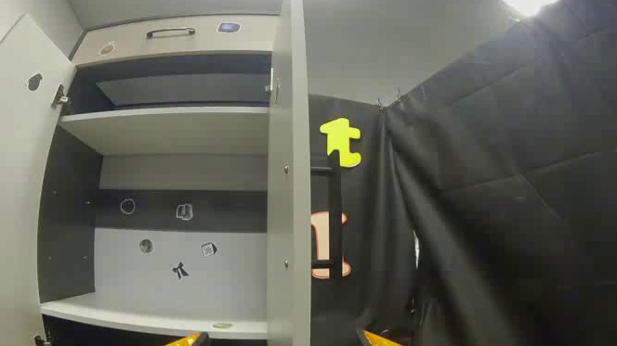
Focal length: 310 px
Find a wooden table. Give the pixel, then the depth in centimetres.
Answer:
This photo doesn't show any wooden table.
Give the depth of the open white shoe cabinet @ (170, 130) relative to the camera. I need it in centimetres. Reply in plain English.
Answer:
From where the picture was taken, the open white shoe cabinet @ (170, 130) is about 60.5 cm away.
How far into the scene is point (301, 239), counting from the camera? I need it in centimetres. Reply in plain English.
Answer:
From where the picture was taken, point (301, 239) is about 20.8 cm away.
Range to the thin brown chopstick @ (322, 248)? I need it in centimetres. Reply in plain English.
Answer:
This photo doesn't show any thin brown chopstick.
